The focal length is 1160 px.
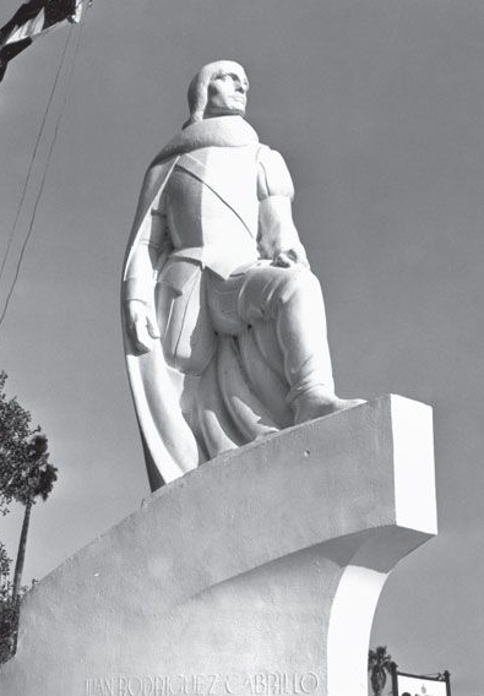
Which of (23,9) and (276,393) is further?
(23,9)

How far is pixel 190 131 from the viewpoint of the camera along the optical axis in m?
8.16

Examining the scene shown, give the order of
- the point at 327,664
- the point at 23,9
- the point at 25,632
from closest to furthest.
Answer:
the point at 327,664, the point at 25,632, the point at 23,9

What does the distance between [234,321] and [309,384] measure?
0.86m

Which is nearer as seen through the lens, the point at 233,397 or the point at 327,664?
the point at 327,664

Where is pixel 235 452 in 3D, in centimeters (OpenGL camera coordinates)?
(-4, -60, -670)

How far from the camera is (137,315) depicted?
776 cm

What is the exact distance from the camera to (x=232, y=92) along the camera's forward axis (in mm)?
8379

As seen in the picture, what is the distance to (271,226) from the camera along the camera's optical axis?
26.5ft

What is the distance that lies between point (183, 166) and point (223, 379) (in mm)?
1551

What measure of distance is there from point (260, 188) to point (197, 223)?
0.58 m

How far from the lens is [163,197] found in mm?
8147

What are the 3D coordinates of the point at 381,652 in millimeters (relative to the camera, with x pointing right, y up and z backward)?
(5515, -12020, -45863)

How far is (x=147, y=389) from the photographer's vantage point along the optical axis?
7674 millimetres

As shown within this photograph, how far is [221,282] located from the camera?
7.63 meters

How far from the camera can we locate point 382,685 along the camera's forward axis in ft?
148

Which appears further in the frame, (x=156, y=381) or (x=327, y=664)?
(x=156, y=381)

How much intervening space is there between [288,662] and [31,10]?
6.56 meters

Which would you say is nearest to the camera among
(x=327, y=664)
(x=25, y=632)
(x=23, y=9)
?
(x=327, y=664)

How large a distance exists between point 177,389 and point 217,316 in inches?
21.8

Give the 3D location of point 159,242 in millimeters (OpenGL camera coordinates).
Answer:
(-578, 746, -8192)

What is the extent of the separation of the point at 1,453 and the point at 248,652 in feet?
47.0

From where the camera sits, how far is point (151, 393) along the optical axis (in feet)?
25.1
